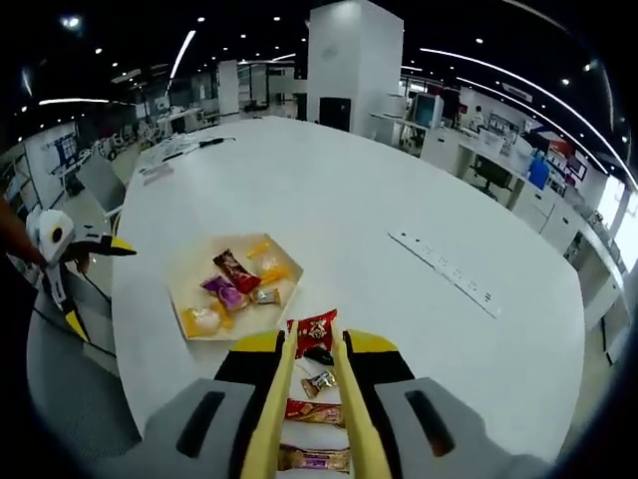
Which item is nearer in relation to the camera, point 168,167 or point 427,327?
point 427,327

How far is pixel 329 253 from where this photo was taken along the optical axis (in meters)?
0.39

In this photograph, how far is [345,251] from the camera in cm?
39.0

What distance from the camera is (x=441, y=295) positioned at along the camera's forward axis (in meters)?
0.32

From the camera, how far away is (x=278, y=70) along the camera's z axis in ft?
15.86

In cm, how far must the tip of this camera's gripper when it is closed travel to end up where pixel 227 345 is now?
19.9

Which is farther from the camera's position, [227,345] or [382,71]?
[382,71]

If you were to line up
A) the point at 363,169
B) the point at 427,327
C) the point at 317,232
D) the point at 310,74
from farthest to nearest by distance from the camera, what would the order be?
1. the point at 310,74
2. the point at 363,169
3. the point at 317,232
4. the point at 427,327

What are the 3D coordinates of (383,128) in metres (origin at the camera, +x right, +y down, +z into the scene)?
(1.026, -1.709, 2.771)

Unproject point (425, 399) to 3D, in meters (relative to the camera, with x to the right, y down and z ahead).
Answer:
(0.033, 0.048, 0.044)

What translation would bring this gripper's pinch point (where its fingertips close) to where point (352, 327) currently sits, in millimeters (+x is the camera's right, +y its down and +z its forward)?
(40, 68, 149)

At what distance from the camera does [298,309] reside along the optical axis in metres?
0.30

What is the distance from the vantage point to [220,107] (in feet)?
15.41

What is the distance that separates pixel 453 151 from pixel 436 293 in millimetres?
2076

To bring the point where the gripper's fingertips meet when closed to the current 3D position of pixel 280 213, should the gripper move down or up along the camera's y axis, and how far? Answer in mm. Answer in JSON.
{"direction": "up", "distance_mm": 118}

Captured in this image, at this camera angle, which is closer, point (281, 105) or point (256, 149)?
point (256, 149)

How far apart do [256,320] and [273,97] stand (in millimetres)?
6750

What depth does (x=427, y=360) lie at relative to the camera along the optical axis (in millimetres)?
232

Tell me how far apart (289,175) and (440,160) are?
6.429 ft

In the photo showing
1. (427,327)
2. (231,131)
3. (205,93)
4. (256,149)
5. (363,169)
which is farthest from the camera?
(205,93)

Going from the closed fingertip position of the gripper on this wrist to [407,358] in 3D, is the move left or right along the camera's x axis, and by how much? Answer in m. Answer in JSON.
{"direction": "right", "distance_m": 0.115}

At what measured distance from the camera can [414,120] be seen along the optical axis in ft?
6.44

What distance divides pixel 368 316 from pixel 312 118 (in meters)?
3.37

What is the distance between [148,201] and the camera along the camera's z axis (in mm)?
524

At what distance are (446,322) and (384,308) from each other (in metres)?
0.11

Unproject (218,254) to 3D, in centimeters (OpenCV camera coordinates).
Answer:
(-17.8, 2.7, 35.6)

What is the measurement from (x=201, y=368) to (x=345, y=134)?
121.5cm
